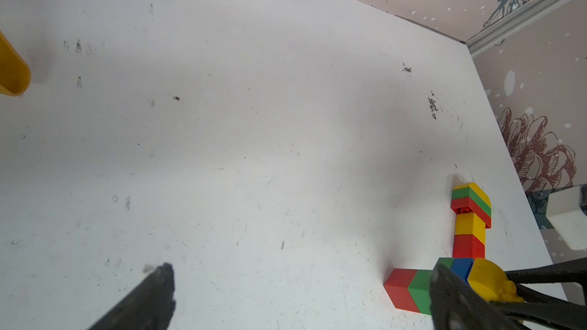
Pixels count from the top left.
Q: In order to align with the small green brick at [418, 287], should the arm translate left or right? Reply in plain English.
A: That's right.
Q: What distance separates the small green brick at [418, 287] from the camera? Reply in plain English.
A: Roughly 0.294 m.
